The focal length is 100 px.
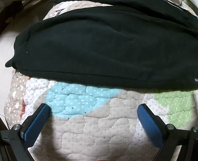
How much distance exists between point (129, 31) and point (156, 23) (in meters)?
0.081

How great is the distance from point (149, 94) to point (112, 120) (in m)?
0.054

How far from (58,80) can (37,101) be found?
0.037m

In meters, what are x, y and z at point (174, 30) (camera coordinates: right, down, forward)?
(0.175, -0.109, 0.171)

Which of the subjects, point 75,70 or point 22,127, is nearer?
point 22,127

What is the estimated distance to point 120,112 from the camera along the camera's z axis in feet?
0.342

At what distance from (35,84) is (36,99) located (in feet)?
0.067

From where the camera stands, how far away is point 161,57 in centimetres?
13.4

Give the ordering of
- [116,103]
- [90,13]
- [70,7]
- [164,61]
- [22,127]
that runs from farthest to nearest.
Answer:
[70,7], [90,13], [164,61], [116,103], [22,127]

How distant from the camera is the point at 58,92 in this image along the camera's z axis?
0.110 meters

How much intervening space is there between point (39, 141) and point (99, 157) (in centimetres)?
6.5

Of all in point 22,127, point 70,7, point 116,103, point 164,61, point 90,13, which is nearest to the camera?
point 22,127

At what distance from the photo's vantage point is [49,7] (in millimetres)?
748

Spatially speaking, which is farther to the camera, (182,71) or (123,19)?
(123,19)

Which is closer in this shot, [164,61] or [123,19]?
[164,61]

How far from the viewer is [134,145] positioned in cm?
8.8

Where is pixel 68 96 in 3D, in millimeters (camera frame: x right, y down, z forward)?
(-33, 17, 108)

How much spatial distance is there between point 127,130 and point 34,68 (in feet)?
0.446

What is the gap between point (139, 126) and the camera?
9.8cm

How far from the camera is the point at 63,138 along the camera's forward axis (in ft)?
0.292

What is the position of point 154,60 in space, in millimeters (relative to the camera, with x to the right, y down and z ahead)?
(79, -28, 130)

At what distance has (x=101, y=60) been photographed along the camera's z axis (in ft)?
0.401

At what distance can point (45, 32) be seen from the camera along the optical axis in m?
0.147
